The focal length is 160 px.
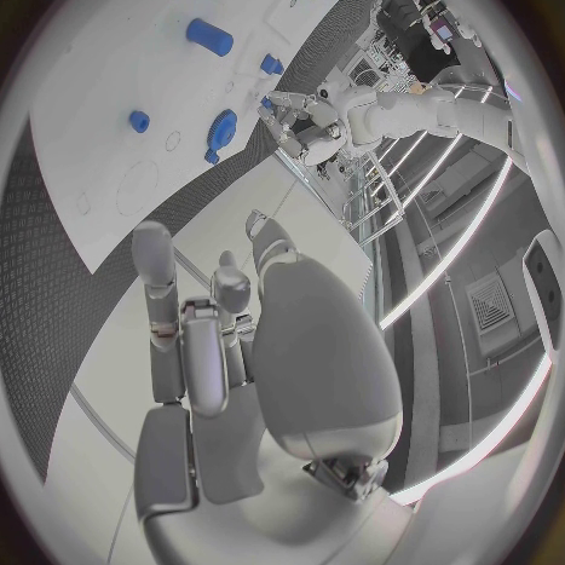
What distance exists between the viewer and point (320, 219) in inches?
47.31

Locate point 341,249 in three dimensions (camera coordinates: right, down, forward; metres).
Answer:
(0.484, -0.212, 1.272)

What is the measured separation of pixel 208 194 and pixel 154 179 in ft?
0.758

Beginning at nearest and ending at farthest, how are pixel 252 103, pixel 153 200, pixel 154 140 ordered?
pixel 154 140
pixel 153 200
pixel 252 103

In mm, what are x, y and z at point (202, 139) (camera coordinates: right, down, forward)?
(-122, -179, 197)

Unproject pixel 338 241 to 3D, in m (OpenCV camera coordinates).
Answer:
(0.451, -0.265, 1.261)

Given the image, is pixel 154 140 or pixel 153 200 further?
pixel 153 200

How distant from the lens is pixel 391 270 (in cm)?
240.0

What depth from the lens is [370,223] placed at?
9.037 ft

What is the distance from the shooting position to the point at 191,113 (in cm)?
13.7

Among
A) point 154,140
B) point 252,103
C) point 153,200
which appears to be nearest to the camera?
point 154,140

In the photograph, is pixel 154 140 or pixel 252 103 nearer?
pixel 154 140

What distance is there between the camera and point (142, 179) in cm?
13.5

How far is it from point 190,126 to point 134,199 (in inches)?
4.05

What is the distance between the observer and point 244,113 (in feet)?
0.792

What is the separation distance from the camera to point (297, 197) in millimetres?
1129

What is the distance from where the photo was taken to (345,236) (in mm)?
1293

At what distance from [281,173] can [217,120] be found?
1.023 meters

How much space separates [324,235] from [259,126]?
940mm

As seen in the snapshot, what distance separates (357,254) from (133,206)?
1.479m

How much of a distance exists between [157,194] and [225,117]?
0.139 meters

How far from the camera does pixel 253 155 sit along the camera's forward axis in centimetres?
48.4
